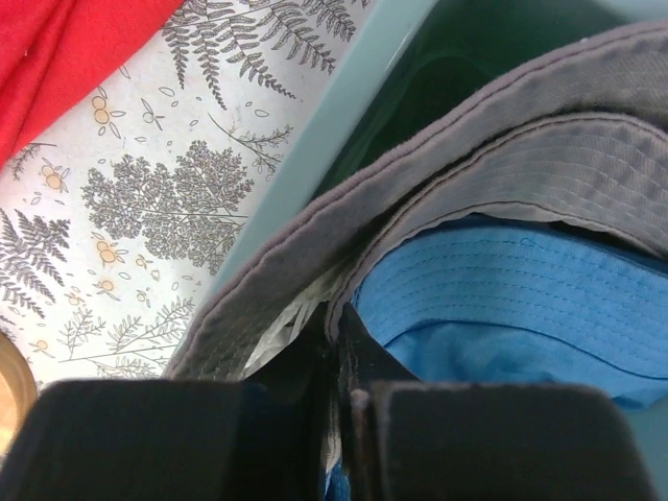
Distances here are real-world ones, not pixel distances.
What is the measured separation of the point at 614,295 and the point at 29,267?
371 mm

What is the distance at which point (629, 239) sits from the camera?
0.158 m

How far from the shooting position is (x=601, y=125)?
11.4cm

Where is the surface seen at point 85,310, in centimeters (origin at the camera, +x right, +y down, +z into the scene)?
(-19.4, 4.2, 31.0)

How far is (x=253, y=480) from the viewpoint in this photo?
0.107 feet

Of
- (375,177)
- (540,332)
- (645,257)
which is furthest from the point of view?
(540,332)

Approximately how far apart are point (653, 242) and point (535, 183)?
2.38 inches

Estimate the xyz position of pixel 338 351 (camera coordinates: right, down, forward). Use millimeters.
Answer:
(0, 23, 98)

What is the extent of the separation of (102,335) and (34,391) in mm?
95

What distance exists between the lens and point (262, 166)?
25.8cm

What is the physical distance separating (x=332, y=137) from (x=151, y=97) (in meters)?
0.197

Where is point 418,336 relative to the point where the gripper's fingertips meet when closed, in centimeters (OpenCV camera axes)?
(4.0, 2.1, 5.2)

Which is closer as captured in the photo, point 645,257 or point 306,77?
point 645,257

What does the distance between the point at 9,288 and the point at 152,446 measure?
1.207 feet

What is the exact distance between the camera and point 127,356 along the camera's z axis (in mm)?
321

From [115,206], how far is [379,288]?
204mm

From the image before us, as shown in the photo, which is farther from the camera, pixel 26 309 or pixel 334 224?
pixel 26 309

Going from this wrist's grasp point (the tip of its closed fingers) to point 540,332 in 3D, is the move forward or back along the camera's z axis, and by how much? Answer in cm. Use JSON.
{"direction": "forward", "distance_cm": 3.8}

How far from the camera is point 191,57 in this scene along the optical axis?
0.239 metres

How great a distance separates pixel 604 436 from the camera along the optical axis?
3.1 cm

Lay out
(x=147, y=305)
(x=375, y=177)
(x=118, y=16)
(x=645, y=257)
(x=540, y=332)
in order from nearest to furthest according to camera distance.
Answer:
1. (x=375, y=177)
2. (x=645, y=257)
3. (x=540, y=332)
4. (x=118, y=16)
5. (x=147, y=305)

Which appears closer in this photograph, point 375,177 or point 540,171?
point 375,177

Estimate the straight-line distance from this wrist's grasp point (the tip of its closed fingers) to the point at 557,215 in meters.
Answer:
0.092

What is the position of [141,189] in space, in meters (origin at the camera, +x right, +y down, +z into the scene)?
(-0.131, -0.044, 0.271)

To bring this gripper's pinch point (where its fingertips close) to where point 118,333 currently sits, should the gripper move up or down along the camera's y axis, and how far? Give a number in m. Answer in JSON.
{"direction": "down", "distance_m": 0.042}

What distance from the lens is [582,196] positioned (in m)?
0.145

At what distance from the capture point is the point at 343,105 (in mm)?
100
